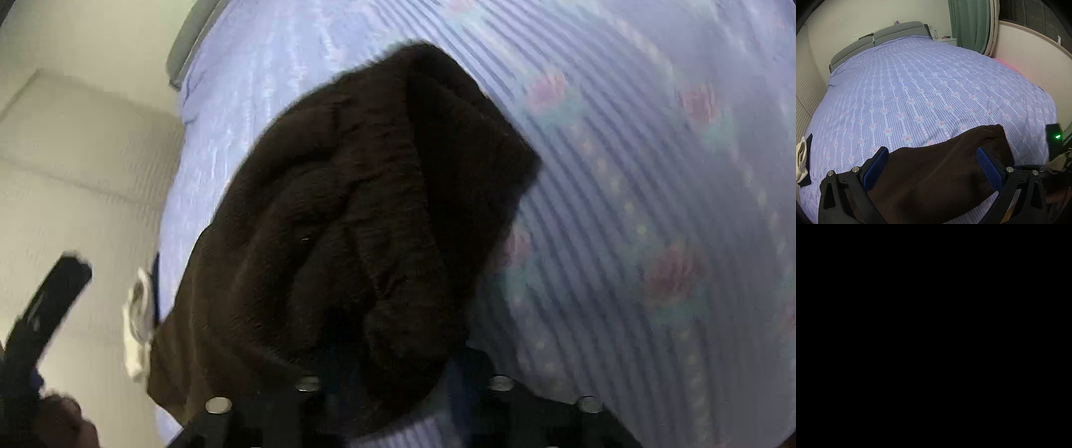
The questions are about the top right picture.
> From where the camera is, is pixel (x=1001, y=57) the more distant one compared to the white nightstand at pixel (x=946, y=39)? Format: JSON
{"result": false}
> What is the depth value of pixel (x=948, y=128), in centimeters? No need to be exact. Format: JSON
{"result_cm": 28}
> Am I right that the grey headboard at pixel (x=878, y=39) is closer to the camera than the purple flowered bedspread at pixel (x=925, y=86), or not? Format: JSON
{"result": false}
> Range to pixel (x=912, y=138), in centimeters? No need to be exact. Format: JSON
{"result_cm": 27}
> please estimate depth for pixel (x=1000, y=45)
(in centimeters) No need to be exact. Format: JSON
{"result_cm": 103}
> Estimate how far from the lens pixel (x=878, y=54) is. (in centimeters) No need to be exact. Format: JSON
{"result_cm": 99}
